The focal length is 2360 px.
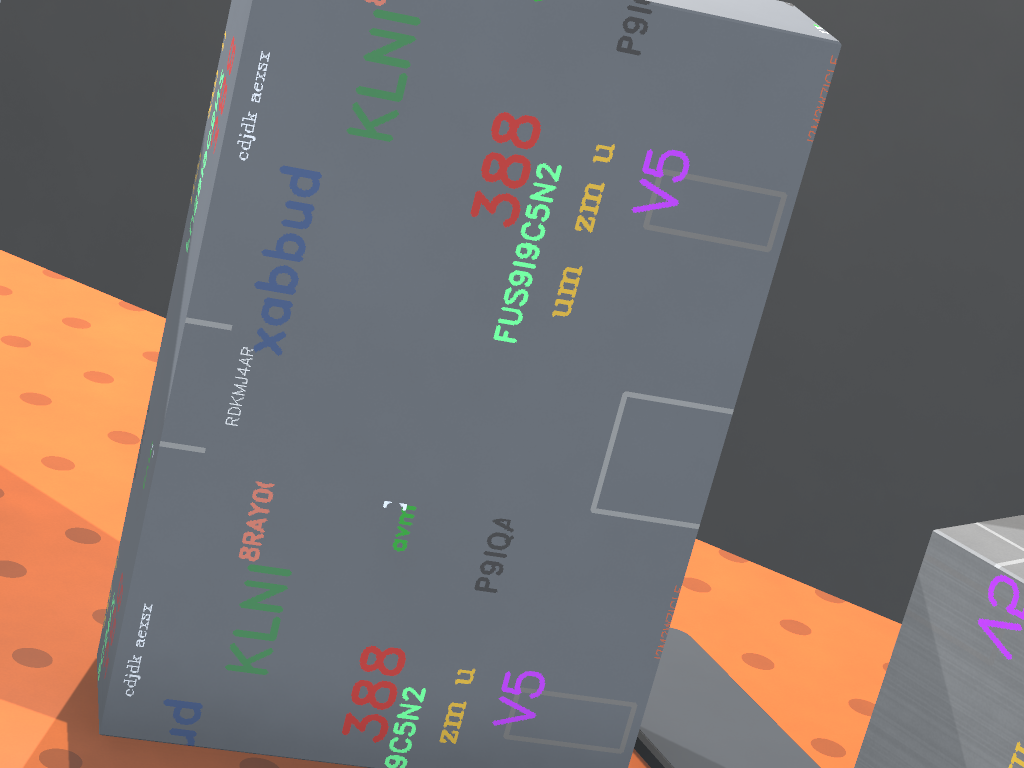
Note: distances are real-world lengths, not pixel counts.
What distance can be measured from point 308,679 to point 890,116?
53.6 centimetres

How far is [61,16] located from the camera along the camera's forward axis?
142.6 centimetres

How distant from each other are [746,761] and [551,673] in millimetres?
104

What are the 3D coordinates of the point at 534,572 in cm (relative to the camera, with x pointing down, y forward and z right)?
(6.5, 81.8, 0.8)

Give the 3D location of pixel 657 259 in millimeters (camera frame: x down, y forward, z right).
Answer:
(-41, 783, 48)

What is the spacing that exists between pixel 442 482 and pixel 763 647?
0.266m

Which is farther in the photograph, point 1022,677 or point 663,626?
point 663,626

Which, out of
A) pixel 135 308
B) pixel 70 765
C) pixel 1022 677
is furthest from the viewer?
pixel 135 308

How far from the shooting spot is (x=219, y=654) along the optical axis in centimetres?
80.9

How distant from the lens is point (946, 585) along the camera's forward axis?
28.63 inches

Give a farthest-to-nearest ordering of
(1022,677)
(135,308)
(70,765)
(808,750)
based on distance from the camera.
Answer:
(135,308) > (808,750) > (70,765) > (1022,677)

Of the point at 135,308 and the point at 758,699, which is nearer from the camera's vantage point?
the point at 758,699

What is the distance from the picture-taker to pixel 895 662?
2.438 feet

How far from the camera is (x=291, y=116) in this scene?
0.742 meters

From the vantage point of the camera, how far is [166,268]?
143.0 cm

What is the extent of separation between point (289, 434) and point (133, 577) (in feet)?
0.238

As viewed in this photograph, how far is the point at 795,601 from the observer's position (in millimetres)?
1072

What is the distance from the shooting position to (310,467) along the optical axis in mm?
789

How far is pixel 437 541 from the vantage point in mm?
807

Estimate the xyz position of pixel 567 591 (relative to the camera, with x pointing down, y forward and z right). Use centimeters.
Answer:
(7.3, 82.4, 1.9)

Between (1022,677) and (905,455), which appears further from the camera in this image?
(905,455)

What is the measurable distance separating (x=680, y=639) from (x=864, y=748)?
0.233 metres

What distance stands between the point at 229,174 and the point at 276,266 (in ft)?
0.113
